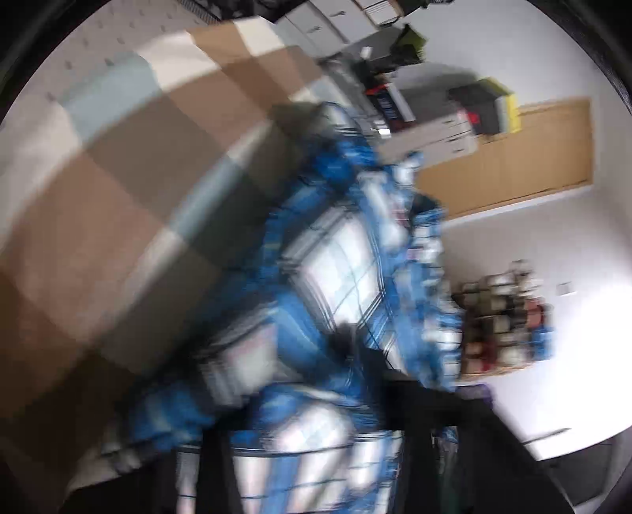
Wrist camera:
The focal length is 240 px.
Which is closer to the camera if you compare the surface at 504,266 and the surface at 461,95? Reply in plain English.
the surface at 461,95
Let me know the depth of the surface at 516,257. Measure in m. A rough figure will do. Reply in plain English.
The surface at 516,257 sits about 1.5 m away.
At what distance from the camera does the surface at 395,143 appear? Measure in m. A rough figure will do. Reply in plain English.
1.2 m or so.
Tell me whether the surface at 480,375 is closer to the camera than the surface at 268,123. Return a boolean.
false
